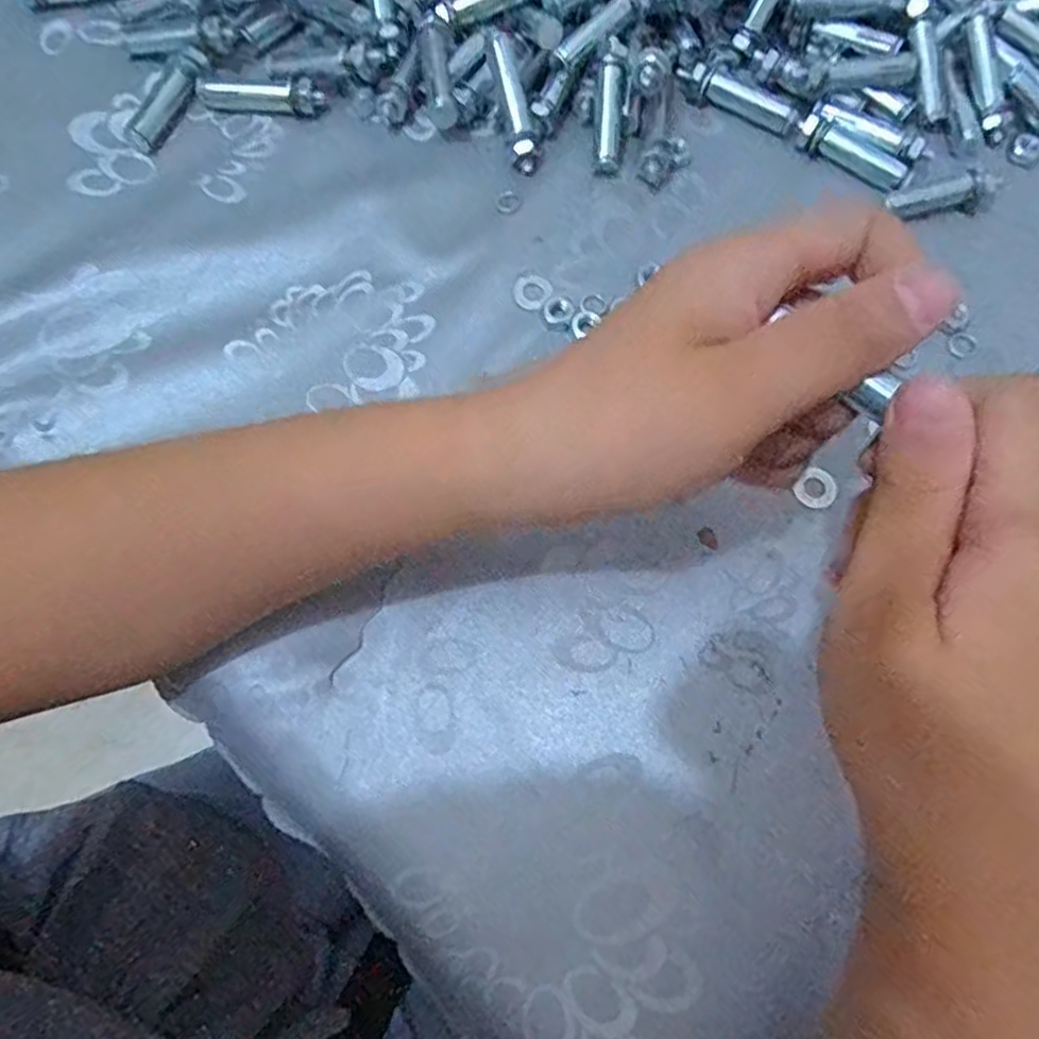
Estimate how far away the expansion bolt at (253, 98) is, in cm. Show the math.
Opposite edges: (198, 98), (325, 98)
Actual size ≈ 5.7 cm
Size in the image = 325 − 198 = 127 px
Focal length ≈ 730 px
Distance = focal length × actual size / size in the image = 730 × 5.7 / 127 = 32.8 cm
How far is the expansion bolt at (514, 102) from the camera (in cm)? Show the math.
Opposite edges: (498, 29), (530, 175)
Actual size ≈ 6.4 cm
Size in the image = √((530 − 498)² + (175 − 29)²) = 149 px
Distance = focal length × actual size / size in the image = 730 × 6.4 / 149 = 31.4 cm
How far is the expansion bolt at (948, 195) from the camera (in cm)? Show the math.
Opposite edges: (888, 211), (998, 181)
Actual size ≈ 5.0 cm
Size in the image = √((998 − 888)² + (211 − 181)²) = 114 px
Distance = focal length × actual size / size in the image = 730 × 5.0 / 114 = 32.0 cm
